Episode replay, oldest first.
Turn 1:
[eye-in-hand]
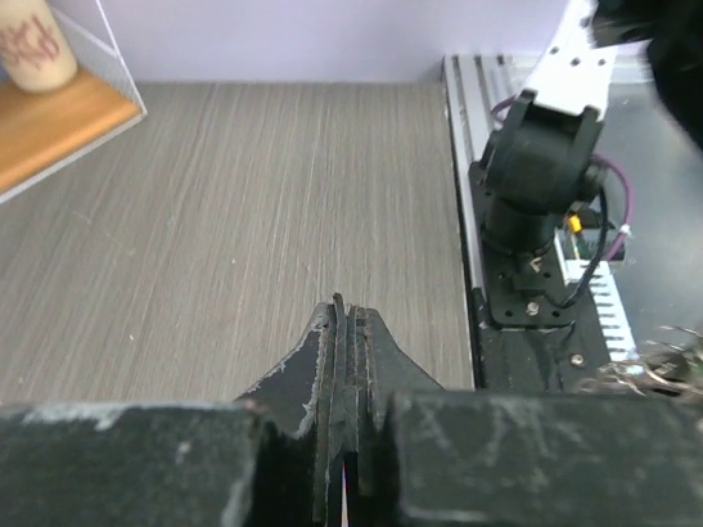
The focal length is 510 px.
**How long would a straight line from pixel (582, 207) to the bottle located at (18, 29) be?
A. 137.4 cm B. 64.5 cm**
B. 64.5 cm

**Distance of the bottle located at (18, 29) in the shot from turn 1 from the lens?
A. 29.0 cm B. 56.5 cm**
B. 56.5 cm

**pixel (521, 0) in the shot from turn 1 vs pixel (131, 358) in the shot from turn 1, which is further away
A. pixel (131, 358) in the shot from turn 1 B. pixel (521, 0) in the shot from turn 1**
B. pixel (521, 0) in the shot from turn 1

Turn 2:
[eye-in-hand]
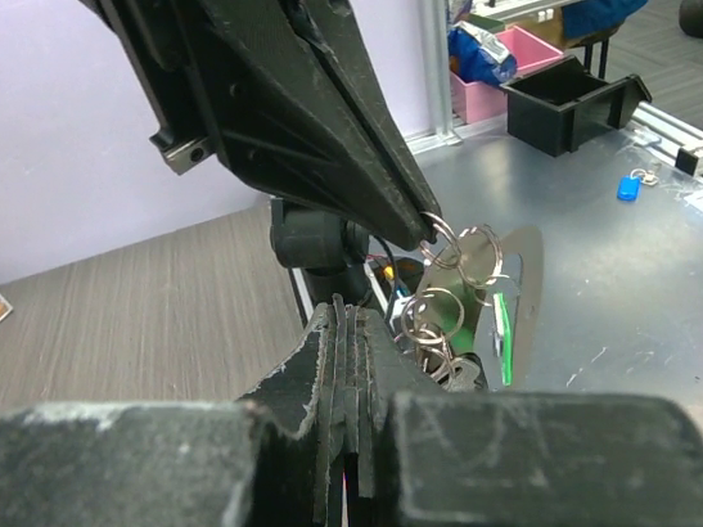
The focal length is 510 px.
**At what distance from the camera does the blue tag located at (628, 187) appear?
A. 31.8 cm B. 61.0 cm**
B. 61.0 cm

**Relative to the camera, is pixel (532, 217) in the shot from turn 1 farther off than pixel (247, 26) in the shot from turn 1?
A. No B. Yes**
A. No

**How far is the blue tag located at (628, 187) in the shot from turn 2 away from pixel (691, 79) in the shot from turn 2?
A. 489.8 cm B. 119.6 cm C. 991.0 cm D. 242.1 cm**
D. 242.1 cm

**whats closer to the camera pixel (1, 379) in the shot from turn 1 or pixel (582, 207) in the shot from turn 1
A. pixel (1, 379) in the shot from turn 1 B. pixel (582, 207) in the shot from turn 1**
A. pixel (1, 379) in the shot from turn 1

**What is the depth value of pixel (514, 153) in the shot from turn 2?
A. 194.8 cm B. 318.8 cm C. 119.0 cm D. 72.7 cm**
D. 72.7 cm

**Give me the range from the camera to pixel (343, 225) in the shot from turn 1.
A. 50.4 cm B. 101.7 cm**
A. 50.4 cm

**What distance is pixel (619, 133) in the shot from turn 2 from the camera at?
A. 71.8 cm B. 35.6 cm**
A. 71.8 cm

